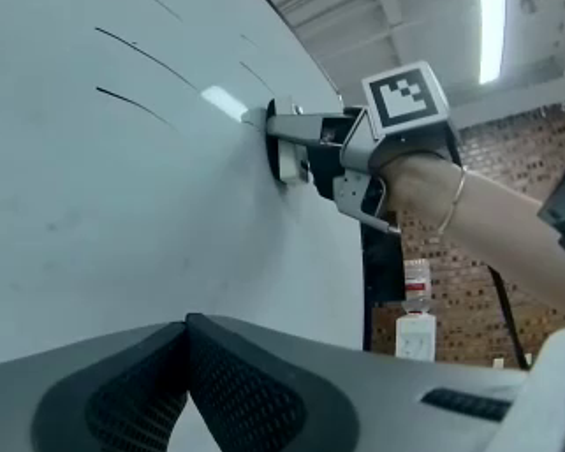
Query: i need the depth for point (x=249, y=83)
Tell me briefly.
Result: About 309 mm from the camera.
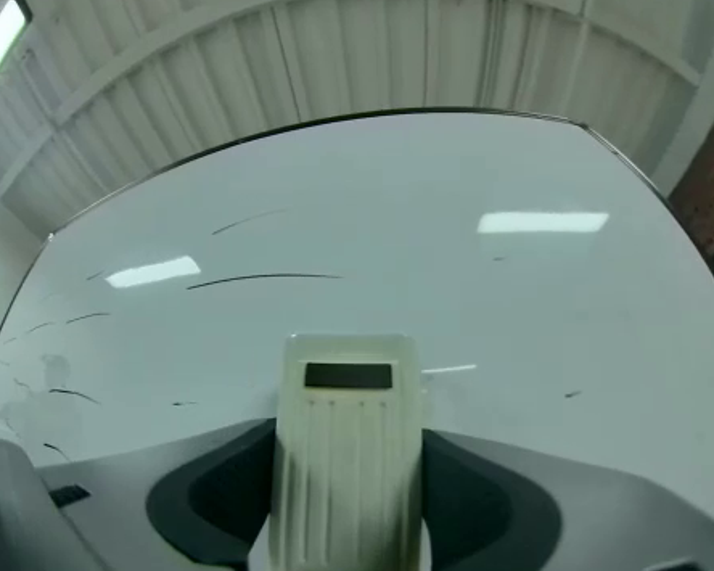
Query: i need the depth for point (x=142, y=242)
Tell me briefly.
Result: About 219 mm from the camera.
